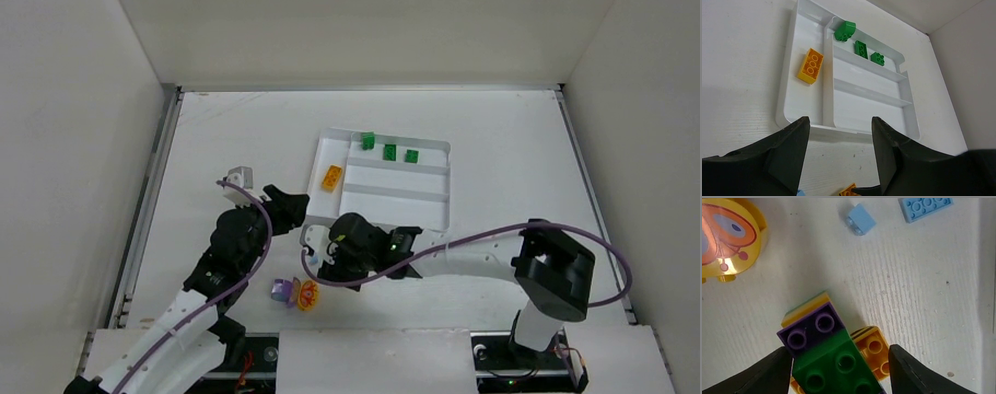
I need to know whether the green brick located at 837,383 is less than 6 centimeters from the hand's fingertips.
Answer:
Yes.
